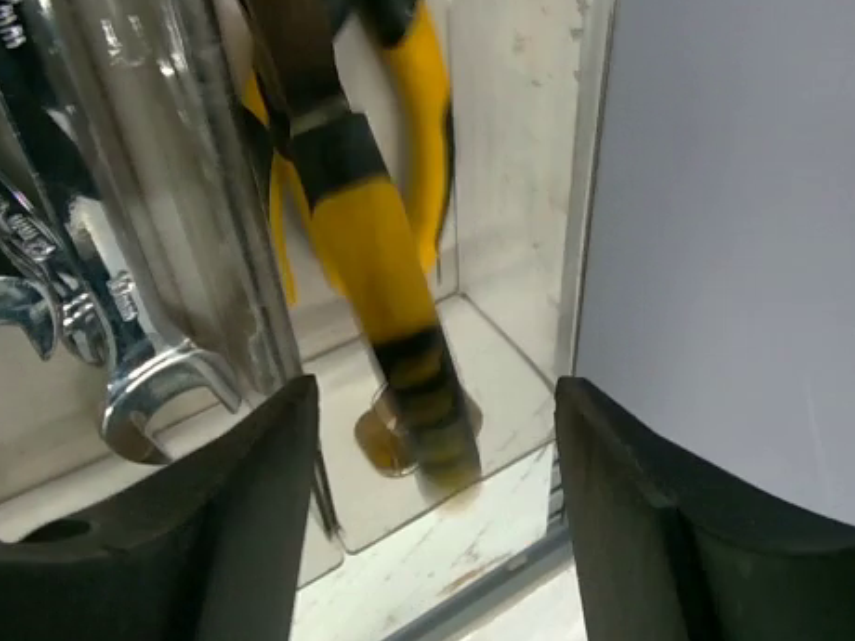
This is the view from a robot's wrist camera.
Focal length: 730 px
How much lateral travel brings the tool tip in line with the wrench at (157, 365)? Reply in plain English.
7.5 cm left to line up with the wrench at (157, 365).
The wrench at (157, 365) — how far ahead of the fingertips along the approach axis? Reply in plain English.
Around 3.2 cm forward.
